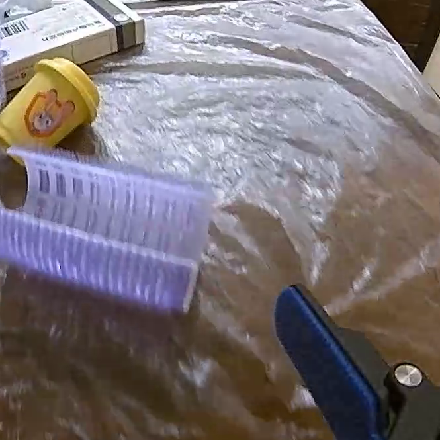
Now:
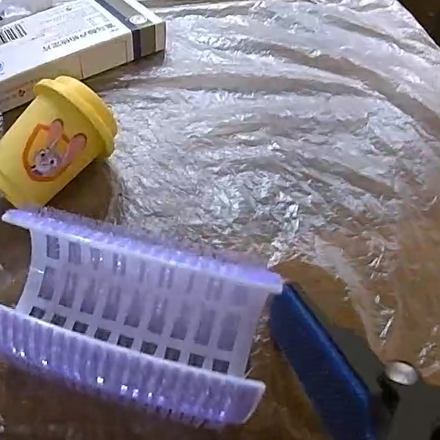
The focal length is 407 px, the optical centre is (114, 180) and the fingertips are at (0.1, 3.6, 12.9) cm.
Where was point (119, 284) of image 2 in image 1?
[96, 211]
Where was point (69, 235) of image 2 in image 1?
[58, 169]
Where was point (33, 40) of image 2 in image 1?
[33, 33]
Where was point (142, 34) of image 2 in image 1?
[124, 29]
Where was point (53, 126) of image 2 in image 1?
[49, 94]
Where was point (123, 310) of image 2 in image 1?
[100, 228]
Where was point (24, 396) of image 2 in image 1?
[16, 302]
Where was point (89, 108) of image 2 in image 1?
[78, 82]
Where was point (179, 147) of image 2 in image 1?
[150, 117]
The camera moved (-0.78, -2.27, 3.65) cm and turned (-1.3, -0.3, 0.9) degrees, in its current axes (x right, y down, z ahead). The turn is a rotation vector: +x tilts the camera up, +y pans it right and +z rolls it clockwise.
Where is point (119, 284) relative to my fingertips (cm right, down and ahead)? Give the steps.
Match in image 1: (96, 211)
Lens distortion: small
Without the rotation = (96, 211) rotated by (1.3, 0.3, -0.9) degrees = (99, 202)
Disparity in y = 202 − 284 = -82 px
Pixels from centre = 202 − 180 = 22 px
Depth = (focal length × move down − pixels from centre × move ahead) ÷ disparity = (407 × (-2.27) − 22 × 3.65) ÷ (-82) = (-923.89 − 80.3) ÷ (-82) = -1004.19 ÷ (-82) = 12.2 cm
Right of the camera = (x − centre x) × depth ÷ focal length = (119 − 114) × 12.2 ÷ 407 = 0.1 cm
Down from the camera = (y − centre y) × depth ÷ focal length = (284 − 180) × 12.2 ÷ 407 = 3.1 cm
From the fingertips = (right, down, depth) − fingertips = (0.1, 3.1, 12.2) − (0.1, 3.6, 12.9) = (0.0, -0.5, -0.7) cm
Is that point where the fingertips would close? yes
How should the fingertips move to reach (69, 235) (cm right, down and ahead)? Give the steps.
Match in image 1: (58, 169)
Lens distortion: small
Without the rotation = (58, 169) rotated by (1.3, 0.3, -0.9) degrees = (60, 161)
Disparity in y = 161 − 235 = -74 px
Pixels from centre = 161 − 180 = -19 px
Depth = (focal length × move down − pixels from centre × move ahead) ÷ disparity = (407 × (-2.27) − (-19) × 3.65) ÷ (-74) = (-923.89 − (-69.35)) ÷ (-74) = -854.54 ÷ (-74) = 11.5 cm
Right of the camera = (x − centre x) × depth ÷ focal length = (69 − 114) × 11.5 ÷ 407 = -1.3 cm
Down from the camera = (y − centre y) × depth ÷ focal length = (235 − 180) × 11.5 ÷ 407 = 1.6 cm
From the fingertips = (right, down, depth) − fingertips = (-1.3, 1.6, 11.5) − (0.1, 3.6, 12.9) = (-1.4, -2.0, -1.4) cm
Is that point where the fingertips would close? no
